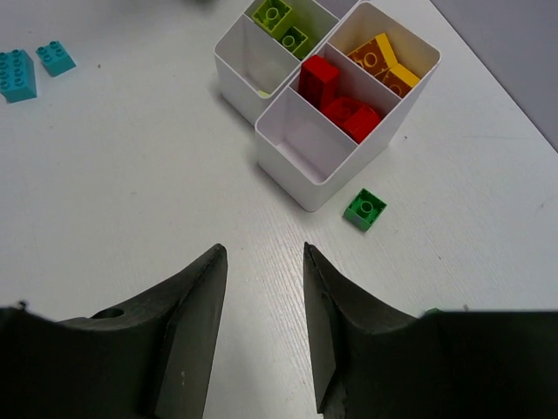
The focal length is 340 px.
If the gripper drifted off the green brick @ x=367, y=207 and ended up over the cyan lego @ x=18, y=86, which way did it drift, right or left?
left
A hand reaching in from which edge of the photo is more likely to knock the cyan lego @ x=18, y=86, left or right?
left
